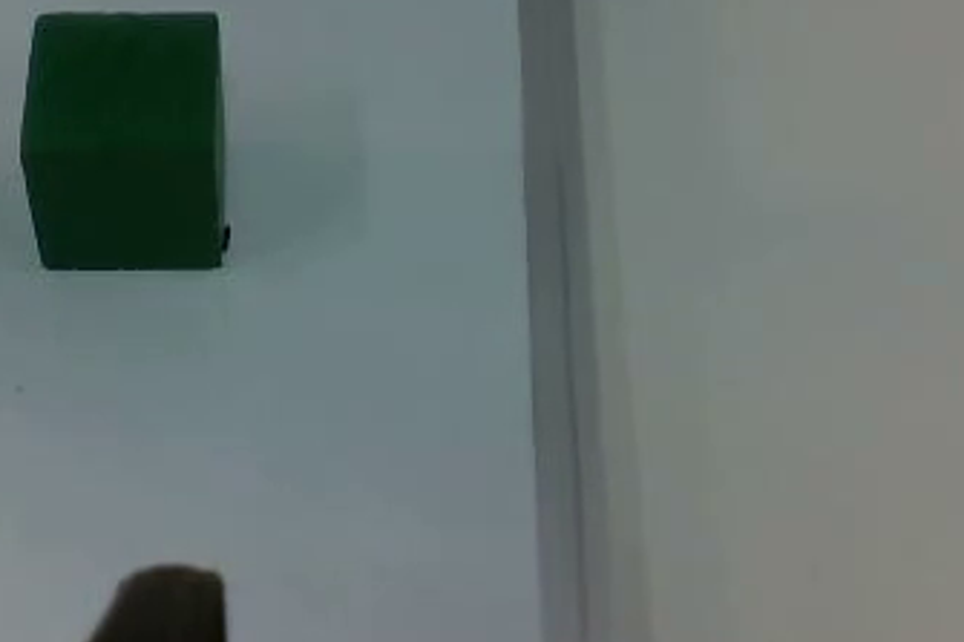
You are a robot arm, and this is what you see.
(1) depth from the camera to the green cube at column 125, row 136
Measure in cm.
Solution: 43.0 centimetres
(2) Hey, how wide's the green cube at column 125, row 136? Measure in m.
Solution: 0.049 metres
